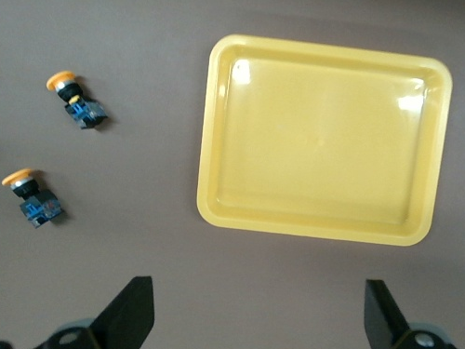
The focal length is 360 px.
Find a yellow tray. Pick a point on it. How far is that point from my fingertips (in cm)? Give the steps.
Where the fingertips would meet: pixel (262, 287), depth ≈ 16.4 cm
Yellow tray: pixel (325, 153), depth ≈ 52.6 cm
Ahead = object depth − fingertip depth = 52.6 − 16.4 = 36.2 cm
Right of the fingertips ≈ 6.8 cm
Down from the fingertips ≈ -6.4 cm
Distance = √(ahead² + right² + down²) = √(36.2² + 6.8² + (-6.4)²) = 37.4 cm
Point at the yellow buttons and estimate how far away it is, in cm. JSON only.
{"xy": [33, 195], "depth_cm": 50.5}
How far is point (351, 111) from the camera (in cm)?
52.2
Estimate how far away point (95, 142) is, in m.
0.52
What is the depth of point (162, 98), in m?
0.52
